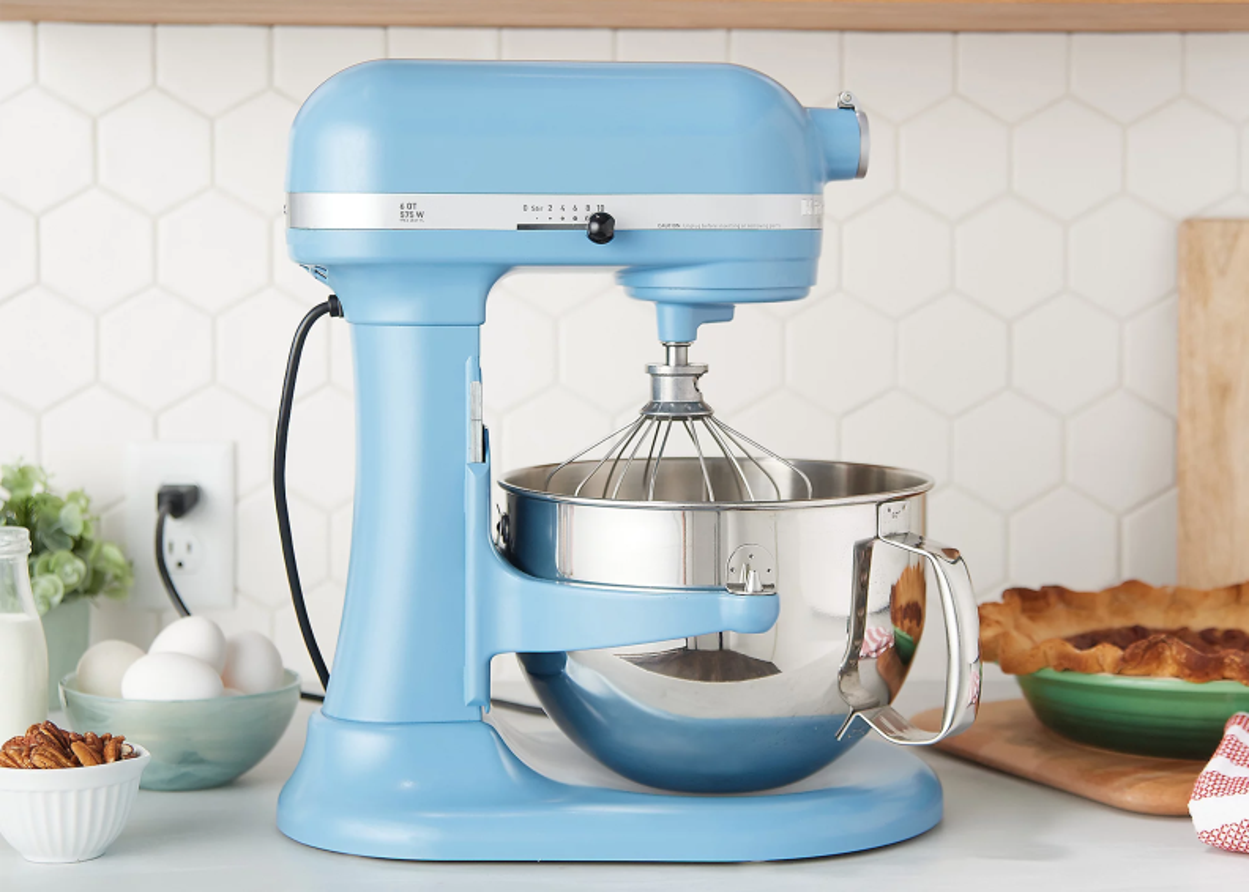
Input: Give me the direct distance from the mint green bowl at pixel (190,730) to the bowl of eggs at pixel (186,702).
Output: 1.7 centimetres
Input: Is the breadth of the bowl of eggs at pixel (186,702) smaller than 7 centimetres?
Output: no
Input: Tell me if the blue stand mixer would slide into a 81 centimetres opening without touching the sides.
Output: yes
Input: Actual length of the stainless steel mixing bowl at pixel (730,672), please.
Output: 24.9 centimetres
